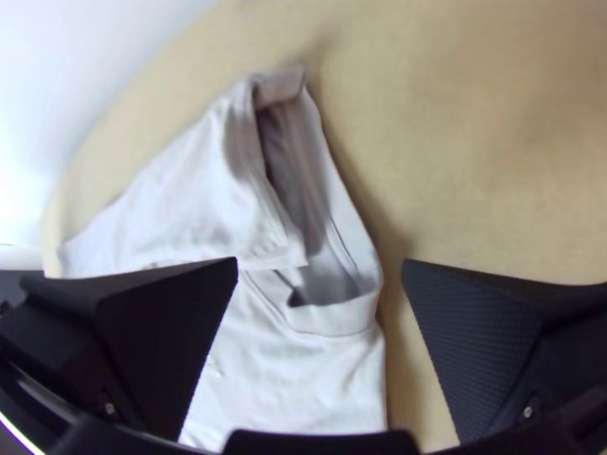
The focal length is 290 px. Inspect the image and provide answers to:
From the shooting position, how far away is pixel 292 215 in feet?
0.633

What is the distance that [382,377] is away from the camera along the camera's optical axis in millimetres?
164

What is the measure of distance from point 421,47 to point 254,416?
1.051 ft

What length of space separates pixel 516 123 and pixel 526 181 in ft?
0.117

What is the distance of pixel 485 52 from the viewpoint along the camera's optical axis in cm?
13.3

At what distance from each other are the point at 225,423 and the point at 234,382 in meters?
0.065

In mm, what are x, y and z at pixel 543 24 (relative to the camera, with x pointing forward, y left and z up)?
(107, -164, 133)

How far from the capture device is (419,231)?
0.521ft

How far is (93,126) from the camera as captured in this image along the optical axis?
40.8cm

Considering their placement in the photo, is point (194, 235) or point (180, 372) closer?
point (180, 372)

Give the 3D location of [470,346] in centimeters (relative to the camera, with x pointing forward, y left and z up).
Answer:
(6.6, -4.5, -3.5)

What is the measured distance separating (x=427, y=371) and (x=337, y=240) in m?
0.104

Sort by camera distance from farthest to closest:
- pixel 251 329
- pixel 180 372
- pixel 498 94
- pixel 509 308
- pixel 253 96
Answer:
pixel 251 329 > pixel 253 96 > pixel 498 94 > pixel 180 372 > pixel 509 308

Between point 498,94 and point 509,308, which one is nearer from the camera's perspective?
point 509,308

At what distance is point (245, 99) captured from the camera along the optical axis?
0.167 meters

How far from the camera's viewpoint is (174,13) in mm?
271

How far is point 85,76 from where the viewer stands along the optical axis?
11.76 inches

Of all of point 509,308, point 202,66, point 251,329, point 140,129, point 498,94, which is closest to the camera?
point 509,308

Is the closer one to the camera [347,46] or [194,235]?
[347,46]

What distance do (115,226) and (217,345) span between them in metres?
0.186

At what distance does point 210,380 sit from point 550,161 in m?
0.317

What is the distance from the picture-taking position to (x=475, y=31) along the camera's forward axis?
0.134 m

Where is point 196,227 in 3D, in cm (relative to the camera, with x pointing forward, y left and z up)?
(21.7, 8.3, -0.2)
